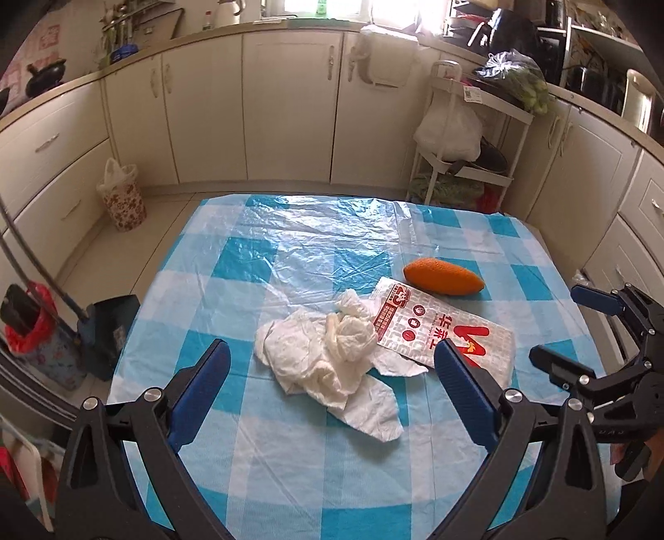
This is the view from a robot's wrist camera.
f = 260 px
Checking pixel x=246, y=372 against pixel x=423, y=194, the farther from the camera turns out to be pixel x=423, y=194.
The distance from the camera to pixel x=367, y=358 is 17.0 cm.
Between pixel x=222, y=329 and pixel x=344, y=483, the one more in the foreground is pixel x=344, y=483.
Looking through the camera, pixel x=382, y=172 is about 102.4 cm away.
From where the picture was taken, pixel x=322, y=339 is about 17.9 cm away.
